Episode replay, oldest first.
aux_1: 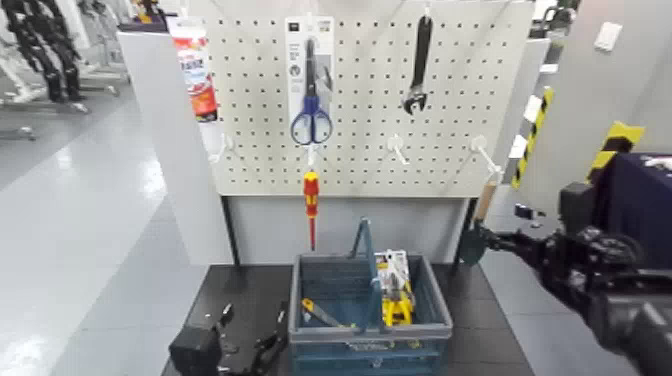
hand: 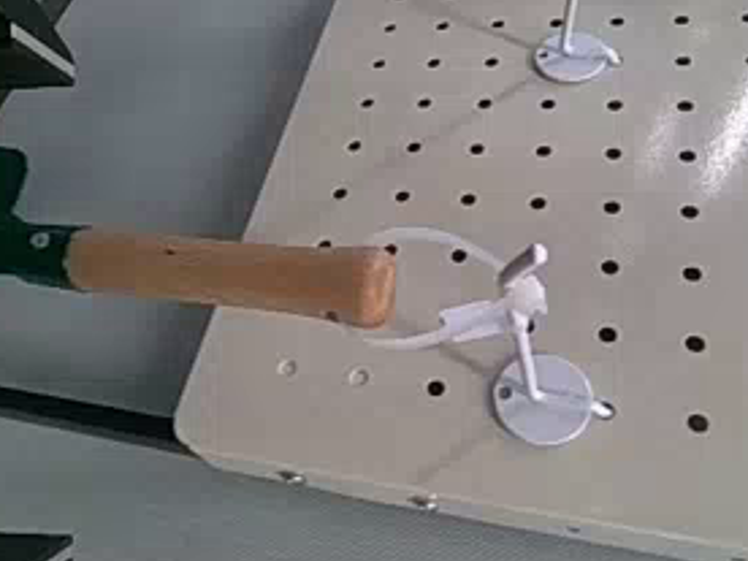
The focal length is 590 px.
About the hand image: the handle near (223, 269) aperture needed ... 16 mm
